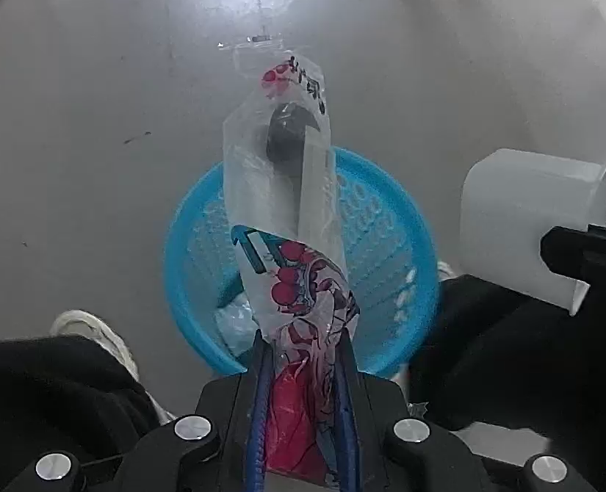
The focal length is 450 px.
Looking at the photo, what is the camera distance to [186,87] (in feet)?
2.552

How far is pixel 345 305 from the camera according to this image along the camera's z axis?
12.4 cm

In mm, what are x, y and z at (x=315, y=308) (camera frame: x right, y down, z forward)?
(3, 17, 121)

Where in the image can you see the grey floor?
(118, 59)

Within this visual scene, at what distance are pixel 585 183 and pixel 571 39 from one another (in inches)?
50.70

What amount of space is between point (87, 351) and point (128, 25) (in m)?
0.717

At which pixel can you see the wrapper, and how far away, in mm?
[287, 221], 144 mm

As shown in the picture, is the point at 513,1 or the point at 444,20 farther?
the point at 513,1

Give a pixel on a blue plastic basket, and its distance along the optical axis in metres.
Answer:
[390, 228], 0.505 metres

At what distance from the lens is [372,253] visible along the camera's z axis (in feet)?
1.839

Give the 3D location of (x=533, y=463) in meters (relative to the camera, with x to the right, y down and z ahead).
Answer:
(0.043, 0.041, 0.069)

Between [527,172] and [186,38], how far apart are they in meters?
0.829

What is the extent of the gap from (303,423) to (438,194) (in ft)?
2.363

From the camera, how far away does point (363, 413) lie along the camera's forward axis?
87 mm

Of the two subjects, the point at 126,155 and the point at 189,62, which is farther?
the point at 189,62

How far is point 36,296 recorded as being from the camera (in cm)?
59.7

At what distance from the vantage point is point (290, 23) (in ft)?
2.889

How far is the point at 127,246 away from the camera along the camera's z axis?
65.2 centimetres

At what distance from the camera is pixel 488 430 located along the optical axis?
24.48 inches

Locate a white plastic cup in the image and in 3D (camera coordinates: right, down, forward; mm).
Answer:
(522, 206), at (87, -15, 164)

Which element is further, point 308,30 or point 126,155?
point 308,30
